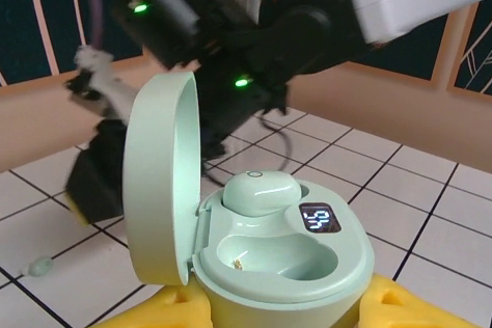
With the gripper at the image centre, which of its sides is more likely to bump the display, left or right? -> Right
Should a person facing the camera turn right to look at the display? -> No
